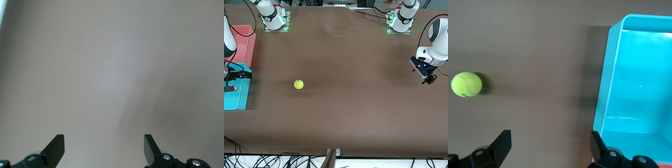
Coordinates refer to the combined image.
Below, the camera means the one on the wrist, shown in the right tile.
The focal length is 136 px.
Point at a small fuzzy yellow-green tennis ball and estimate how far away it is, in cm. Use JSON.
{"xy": [466, 84], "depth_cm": 32.9}
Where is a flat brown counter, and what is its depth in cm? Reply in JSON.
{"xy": [535, 52], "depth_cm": 35.6}
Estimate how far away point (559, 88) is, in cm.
38.5
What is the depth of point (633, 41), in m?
0.343
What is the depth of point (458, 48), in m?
0.357
